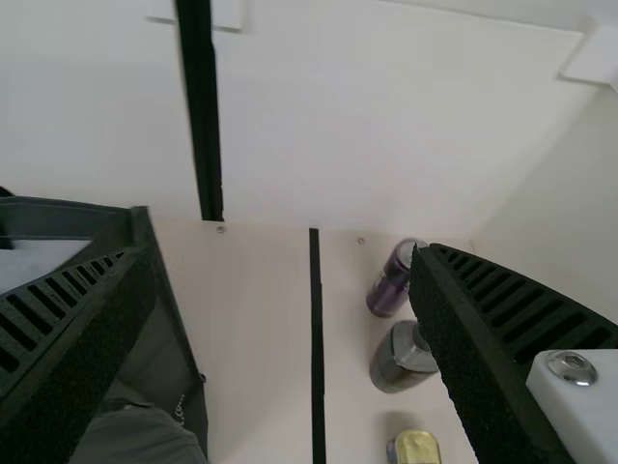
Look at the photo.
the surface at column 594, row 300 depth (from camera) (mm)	464
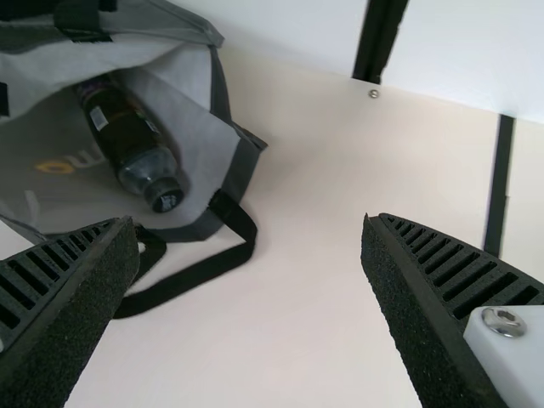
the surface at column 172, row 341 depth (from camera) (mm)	339
